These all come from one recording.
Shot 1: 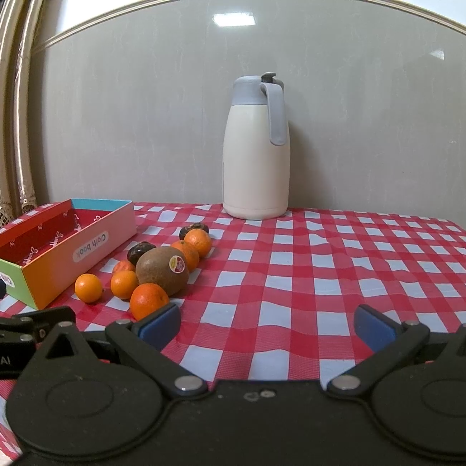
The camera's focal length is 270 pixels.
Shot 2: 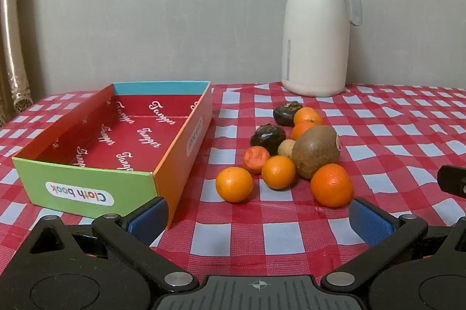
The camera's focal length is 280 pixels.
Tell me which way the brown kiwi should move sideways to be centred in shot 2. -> left
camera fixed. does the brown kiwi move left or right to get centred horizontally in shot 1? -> right
